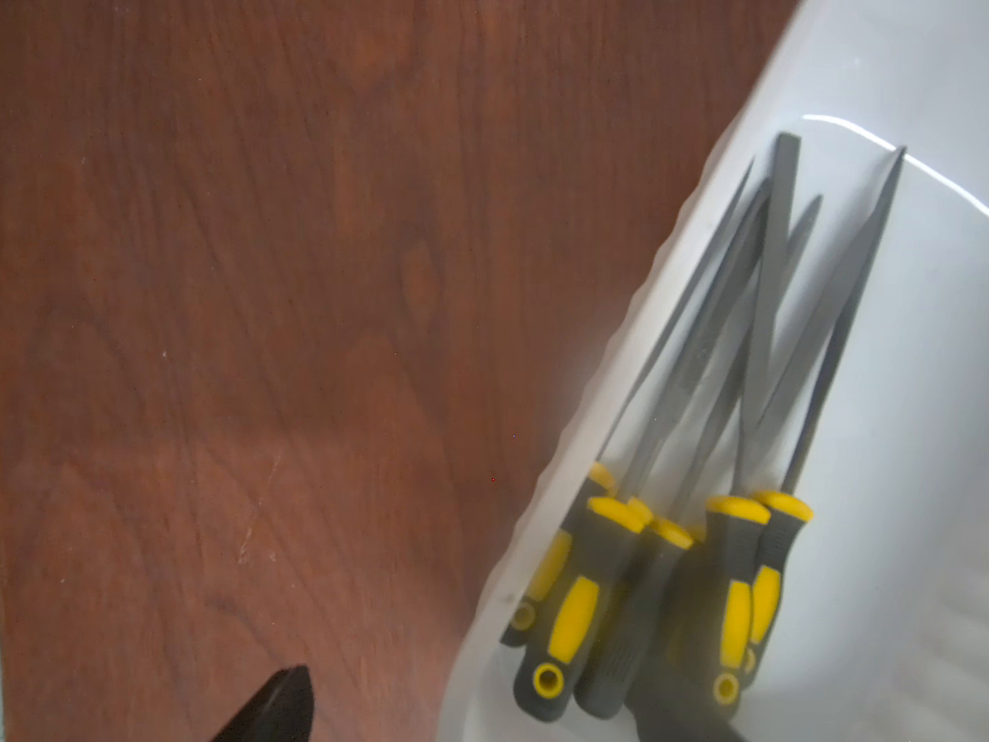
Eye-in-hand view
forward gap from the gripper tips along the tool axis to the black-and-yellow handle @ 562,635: 3.4cm
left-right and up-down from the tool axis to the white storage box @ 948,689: right 16.5cm, down 6.6cm
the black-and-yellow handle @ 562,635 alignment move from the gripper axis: right 2.5cm, down 3.2cm
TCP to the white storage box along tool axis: 4.0cm
